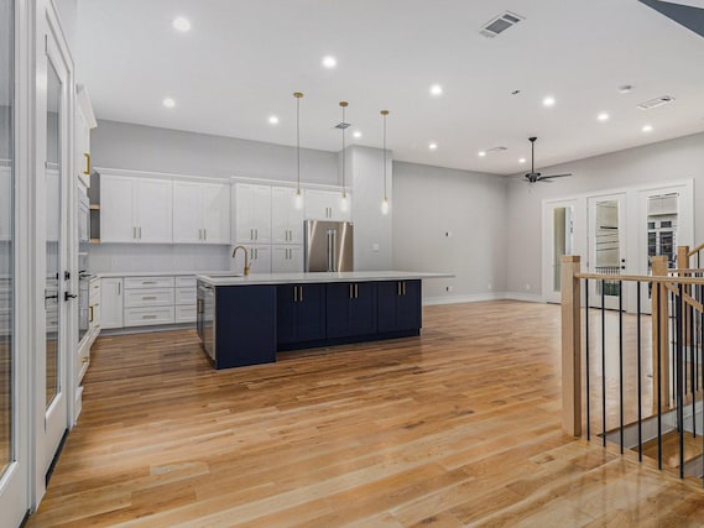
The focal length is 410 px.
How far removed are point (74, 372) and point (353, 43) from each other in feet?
12.0

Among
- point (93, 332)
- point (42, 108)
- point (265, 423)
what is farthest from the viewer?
point (93, 332)

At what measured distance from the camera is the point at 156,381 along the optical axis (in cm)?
368

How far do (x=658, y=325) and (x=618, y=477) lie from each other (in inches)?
45.3

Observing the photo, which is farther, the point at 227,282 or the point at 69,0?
the point at 227,282

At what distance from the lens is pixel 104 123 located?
6.32 metres

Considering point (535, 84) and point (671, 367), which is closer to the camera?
point (671, 367)

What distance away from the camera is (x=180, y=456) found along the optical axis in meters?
2.29

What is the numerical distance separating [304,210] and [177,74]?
3.04 metres

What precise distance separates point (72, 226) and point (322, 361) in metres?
2.55

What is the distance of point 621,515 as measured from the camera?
5.67 ft

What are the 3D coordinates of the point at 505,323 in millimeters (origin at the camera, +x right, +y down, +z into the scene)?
(2507, 968, 6633)

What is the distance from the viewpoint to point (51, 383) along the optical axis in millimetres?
2289

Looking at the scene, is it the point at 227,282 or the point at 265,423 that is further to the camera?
the point at 227,282

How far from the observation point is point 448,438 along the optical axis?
2.47 m

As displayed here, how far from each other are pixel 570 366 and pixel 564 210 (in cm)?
752

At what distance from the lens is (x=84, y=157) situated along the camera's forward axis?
4.01 m

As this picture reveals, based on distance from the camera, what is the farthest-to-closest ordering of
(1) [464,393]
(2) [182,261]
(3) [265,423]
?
(2) [182,261], (1) [464,393], (3) [265,423]

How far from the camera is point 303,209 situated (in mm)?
7246

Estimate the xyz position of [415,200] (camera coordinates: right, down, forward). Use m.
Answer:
(1.41, -1.41, 9.11)

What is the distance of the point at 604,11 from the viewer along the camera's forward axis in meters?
3.45

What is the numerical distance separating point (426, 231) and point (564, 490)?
300 inches

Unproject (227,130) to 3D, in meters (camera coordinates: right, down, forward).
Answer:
(-2.06, -2.21, 6.80)
